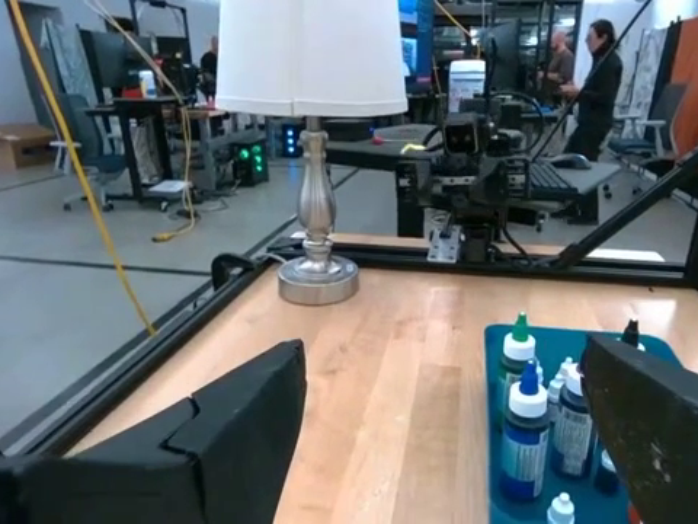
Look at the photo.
How far away from the viewer does the point at <349, 447> sit?
Approx. 43 cm.
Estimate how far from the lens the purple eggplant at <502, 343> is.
Not visible.
Checking: how far is the bottles at <524, 408> from my camera right now?
Approx. 33 cm.
Roughly how far is the point at <642, 66> from the point at <262, 25> in the actual scene?
Approx. 528 cm.
